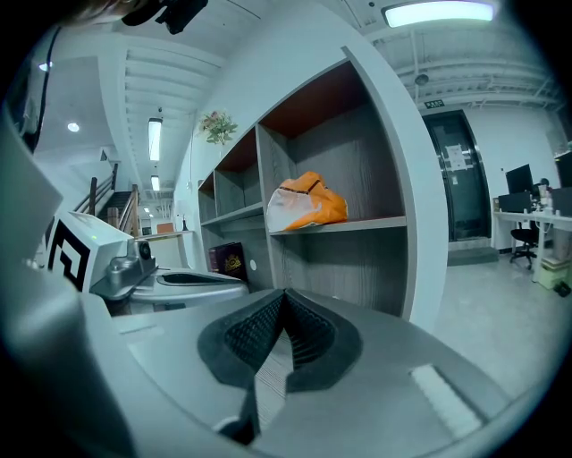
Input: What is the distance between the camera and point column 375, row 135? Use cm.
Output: About 23.0 cm.
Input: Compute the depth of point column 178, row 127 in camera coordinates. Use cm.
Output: Roughly 165.6 cm.
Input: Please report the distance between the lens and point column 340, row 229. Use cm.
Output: I'd say 18.6 cm.
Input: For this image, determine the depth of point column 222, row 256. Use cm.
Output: The depth is 52.2 cm.
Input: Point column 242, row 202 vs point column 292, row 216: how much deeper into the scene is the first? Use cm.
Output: Close to 38.2 cm.
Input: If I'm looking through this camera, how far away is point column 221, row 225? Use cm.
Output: It's roughly 78.0 cm from the lens.
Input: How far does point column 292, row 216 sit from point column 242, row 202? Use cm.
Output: I'd say 44.4 cm.
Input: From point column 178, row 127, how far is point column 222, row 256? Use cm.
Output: They're about 271.1 cm apart.
